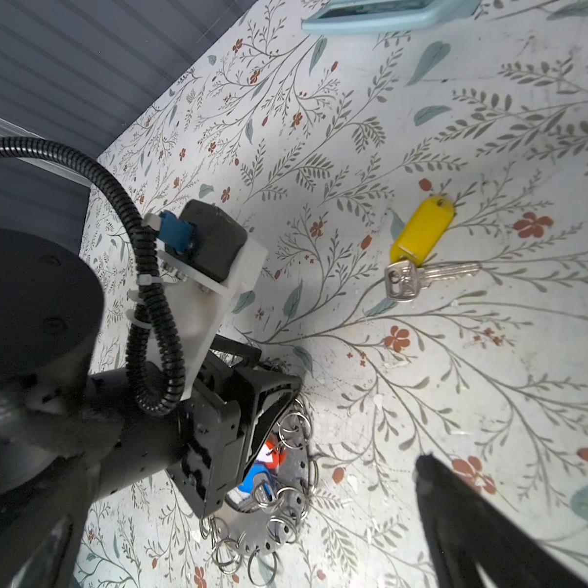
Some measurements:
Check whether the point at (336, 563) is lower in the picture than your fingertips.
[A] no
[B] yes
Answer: B
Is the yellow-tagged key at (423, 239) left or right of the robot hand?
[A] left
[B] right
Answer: B
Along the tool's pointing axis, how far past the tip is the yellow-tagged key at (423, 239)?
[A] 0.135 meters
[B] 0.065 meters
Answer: A
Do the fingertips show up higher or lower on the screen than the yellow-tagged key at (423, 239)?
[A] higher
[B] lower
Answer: B
